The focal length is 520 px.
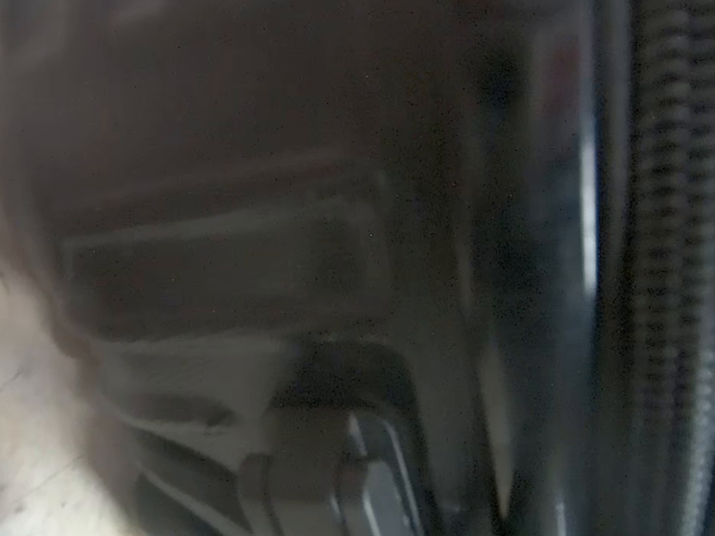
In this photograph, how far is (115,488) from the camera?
128 mm

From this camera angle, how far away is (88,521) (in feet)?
0.386

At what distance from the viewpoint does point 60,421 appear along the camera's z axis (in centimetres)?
11.4

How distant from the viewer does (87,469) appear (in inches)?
4.72

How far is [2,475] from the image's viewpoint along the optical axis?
9.8 cm

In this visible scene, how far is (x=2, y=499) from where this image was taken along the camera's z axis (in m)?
0.097
